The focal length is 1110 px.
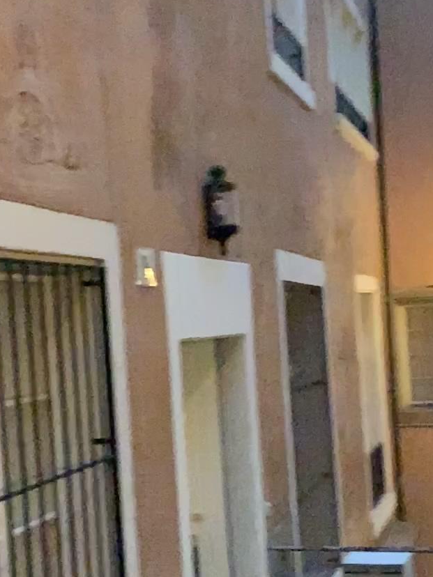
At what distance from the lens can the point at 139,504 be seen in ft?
13.8

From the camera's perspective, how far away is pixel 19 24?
3.42 metres

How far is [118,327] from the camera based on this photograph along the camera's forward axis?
4095mm

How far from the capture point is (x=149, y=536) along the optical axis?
428cm

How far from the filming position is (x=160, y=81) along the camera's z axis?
478cm

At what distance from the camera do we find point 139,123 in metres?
4.47

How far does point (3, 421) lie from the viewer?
3.39 meters

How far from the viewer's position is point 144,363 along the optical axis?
435 cm

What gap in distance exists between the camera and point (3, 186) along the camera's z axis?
3.25 metres
